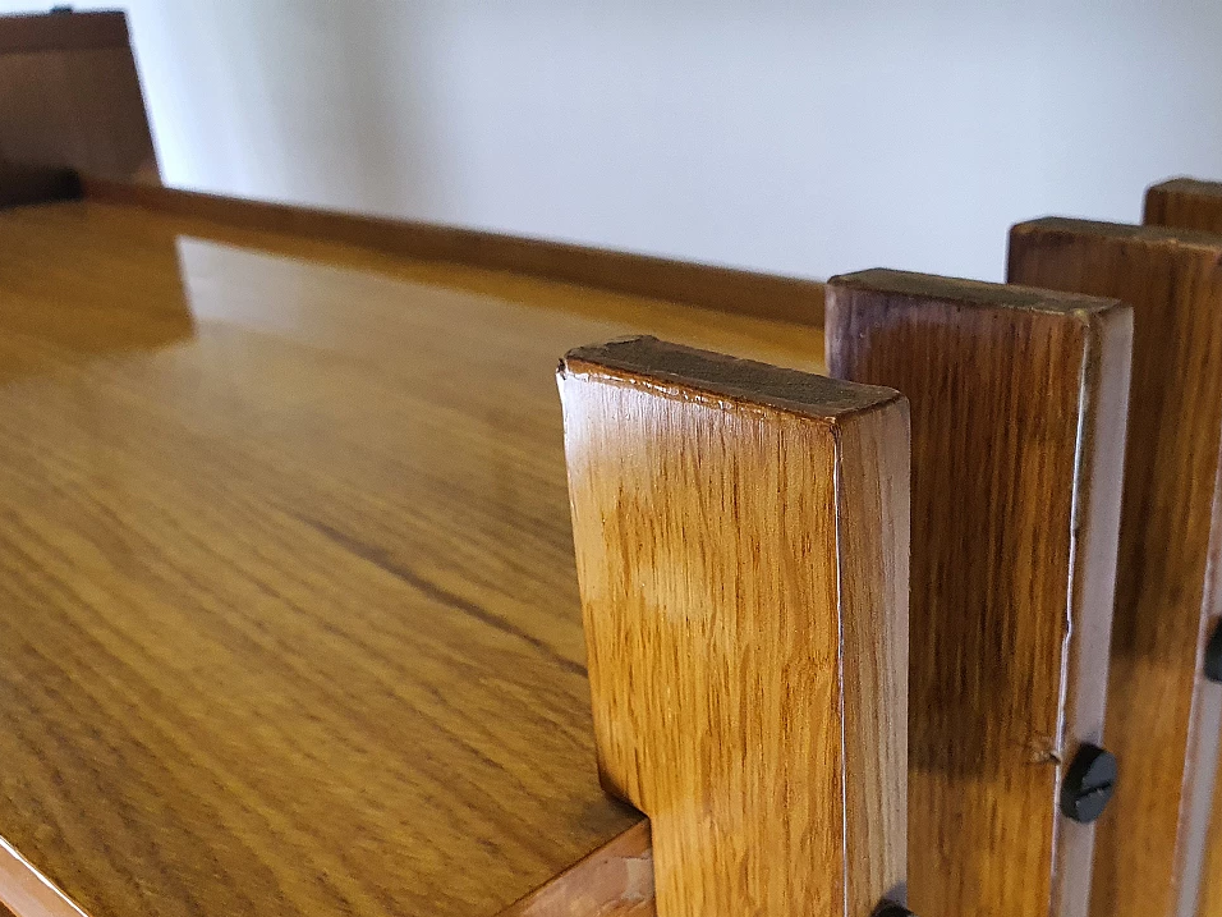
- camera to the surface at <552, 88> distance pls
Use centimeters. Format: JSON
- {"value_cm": 64.5}
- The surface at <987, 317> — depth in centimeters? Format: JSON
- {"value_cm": 27.5}
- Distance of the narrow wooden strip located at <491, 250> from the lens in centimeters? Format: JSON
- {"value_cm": 58.9}
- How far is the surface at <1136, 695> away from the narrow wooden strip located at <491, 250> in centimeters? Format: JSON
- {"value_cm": 32.5}
